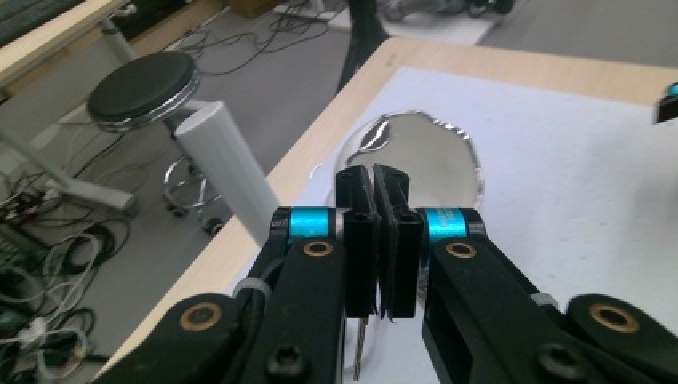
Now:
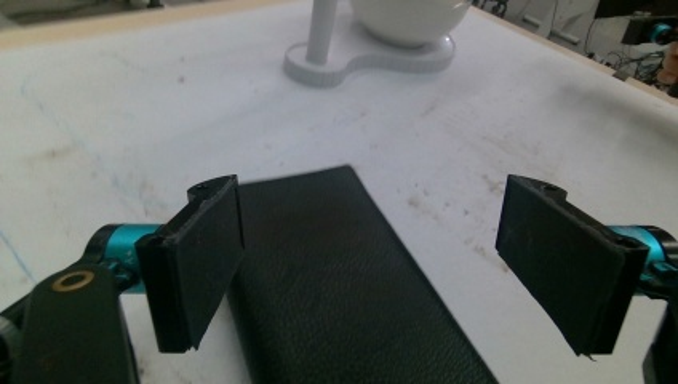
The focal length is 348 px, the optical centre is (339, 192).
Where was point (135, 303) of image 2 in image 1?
out of view
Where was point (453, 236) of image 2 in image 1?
out of view
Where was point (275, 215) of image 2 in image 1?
out of view
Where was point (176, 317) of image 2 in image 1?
on the gripper
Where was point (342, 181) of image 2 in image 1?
out of view
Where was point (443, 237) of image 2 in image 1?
out of view
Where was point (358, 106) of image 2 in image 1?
out of view
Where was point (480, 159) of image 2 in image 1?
out of view
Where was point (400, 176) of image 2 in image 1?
out of view
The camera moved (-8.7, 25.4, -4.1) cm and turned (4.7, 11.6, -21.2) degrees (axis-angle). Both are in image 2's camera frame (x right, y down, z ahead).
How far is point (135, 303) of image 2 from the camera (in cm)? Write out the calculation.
In image 1: out of view, so can't triangulate
Depth ≈ 15.8 cm
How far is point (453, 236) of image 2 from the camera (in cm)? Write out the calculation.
In image 1: out of view, so can't triangulate
Depth ≈ 22.5 cm
